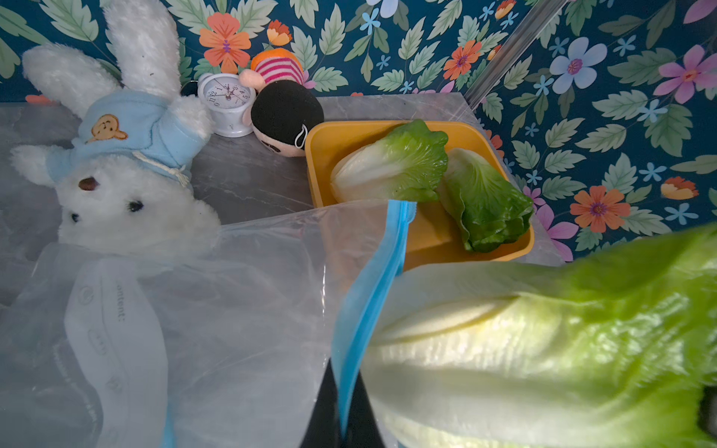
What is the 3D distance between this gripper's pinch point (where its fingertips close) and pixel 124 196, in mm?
263

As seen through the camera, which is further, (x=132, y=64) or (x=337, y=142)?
(x=337, y=142)

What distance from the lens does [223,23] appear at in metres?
0.352

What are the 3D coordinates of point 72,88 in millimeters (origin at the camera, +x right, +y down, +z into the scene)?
(-323, -153, 293)

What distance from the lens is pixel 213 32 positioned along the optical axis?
0.357 meters

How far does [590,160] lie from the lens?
50.0cm

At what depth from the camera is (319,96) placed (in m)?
0.510

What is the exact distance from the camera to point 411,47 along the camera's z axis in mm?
493

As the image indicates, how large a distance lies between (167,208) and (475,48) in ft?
2.152

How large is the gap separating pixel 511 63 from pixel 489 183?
385 millimetres

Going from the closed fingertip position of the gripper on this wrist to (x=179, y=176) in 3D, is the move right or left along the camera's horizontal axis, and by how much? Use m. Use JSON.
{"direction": "left", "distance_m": 0.184}

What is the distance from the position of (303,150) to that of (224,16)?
0.199m

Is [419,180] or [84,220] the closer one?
[84,220]

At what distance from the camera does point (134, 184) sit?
24.2cm

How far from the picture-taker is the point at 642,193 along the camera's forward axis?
17.56 inches

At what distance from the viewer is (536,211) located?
607 mm

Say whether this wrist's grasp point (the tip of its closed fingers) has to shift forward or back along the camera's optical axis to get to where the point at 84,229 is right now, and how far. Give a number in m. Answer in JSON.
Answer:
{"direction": "forward", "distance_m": 0.126}

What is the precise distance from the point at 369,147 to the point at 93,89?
13.58 inches

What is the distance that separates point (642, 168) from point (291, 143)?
0.609 m

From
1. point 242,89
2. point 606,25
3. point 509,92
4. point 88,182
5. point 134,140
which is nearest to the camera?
point 88,182

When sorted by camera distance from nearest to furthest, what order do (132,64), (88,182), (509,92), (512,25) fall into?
(88,182) < (132,64) < (512,25) < (509,92)

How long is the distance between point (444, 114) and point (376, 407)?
62.5 centimetres

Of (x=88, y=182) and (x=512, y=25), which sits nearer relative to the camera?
(x=88, y=182)

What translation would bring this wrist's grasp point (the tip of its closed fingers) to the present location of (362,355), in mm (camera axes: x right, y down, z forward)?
(5, -13, -17)

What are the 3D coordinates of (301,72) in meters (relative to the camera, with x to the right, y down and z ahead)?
(-0.074, -0.233, 0.405)

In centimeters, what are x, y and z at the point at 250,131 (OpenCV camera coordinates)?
(-15.2, -14.0, 39.6)

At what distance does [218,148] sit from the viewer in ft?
1.270
